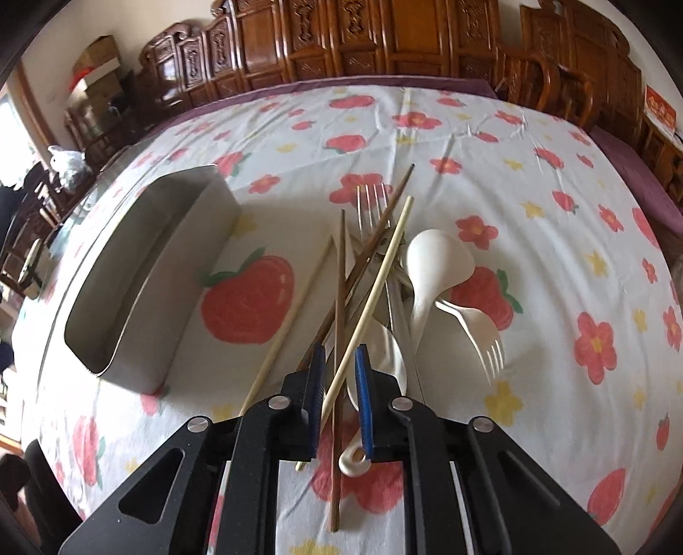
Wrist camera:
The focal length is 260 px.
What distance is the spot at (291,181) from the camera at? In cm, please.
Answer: 25.7cm
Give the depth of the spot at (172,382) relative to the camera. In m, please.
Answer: 0.160m
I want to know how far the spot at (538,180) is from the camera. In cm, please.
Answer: 21.4cm
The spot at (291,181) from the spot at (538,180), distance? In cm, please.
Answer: 27.6cm
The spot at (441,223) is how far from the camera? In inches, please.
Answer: 7.8in
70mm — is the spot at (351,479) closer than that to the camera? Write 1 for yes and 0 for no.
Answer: 0
